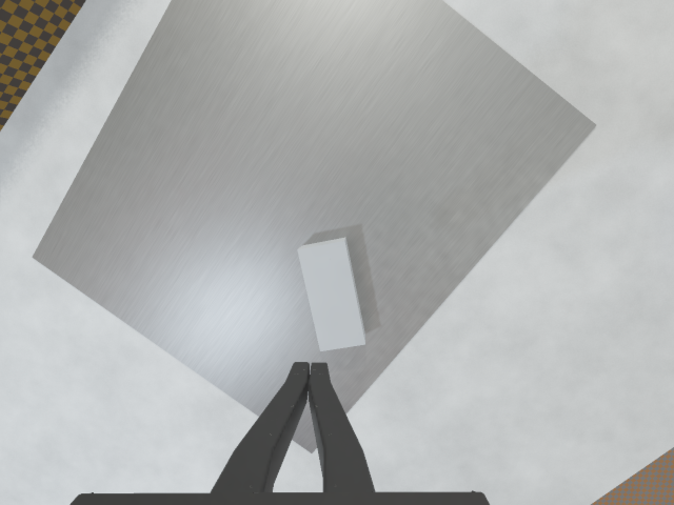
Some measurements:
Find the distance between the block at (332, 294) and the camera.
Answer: 278 mm.
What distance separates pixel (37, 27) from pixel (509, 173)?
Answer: 617 mm.
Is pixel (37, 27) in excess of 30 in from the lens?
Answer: No.
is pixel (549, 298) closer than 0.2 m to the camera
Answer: No.
